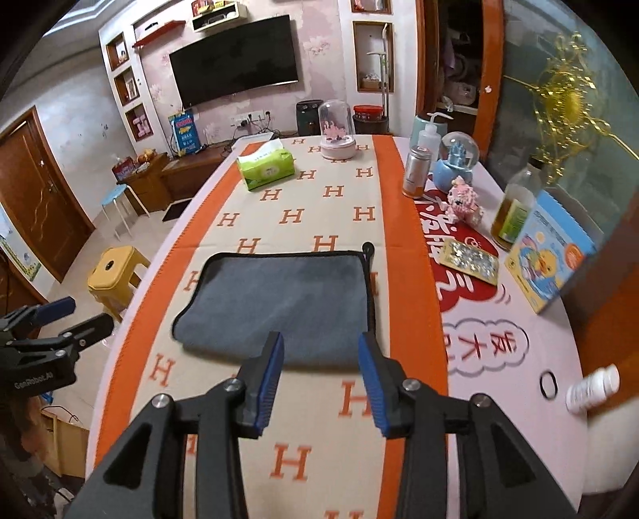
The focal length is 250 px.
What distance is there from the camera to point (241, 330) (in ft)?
1.05

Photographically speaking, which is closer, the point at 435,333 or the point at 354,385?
the point at 354,385

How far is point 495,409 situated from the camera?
0.05 metres

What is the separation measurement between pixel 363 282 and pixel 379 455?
0.24 m

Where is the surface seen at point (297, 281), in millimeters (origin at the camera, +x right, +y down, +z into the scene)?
(-35, 11, 375)

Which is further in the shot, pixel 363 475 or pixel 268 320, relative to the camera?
pixel 268 320

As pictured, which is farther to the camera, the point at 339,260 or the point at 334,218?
the point at 334,218

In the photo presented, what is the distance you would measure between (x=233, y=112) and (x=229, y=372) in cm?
224.4

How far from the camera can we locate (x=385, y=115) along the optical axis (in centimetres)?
150.4

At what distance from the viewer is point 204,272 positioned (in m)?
0.40

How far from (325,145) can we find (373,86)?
4.659 feet

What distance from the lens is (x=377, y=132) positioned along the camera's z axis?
1523 millimetres

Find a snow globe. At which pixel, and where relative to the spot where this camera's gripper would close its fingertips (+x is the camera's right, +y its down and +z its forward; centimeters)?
[457,164], offset (31.0, -28.6, 32.3)

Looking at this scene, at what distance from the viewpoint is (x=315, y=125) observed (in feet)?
5.18

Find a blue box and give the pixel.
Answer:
(546,255)

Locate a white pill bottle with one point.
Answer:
[592,388]

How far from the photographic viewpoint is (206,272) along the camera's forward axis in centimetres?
40.2

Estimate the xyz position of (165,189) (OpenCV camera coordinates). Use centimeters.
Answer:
(-153.2, -84.4, 195.9)

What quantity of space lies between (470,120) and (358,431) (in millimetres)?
1770

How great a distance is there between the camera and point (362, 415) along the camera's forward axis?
0.839 ft
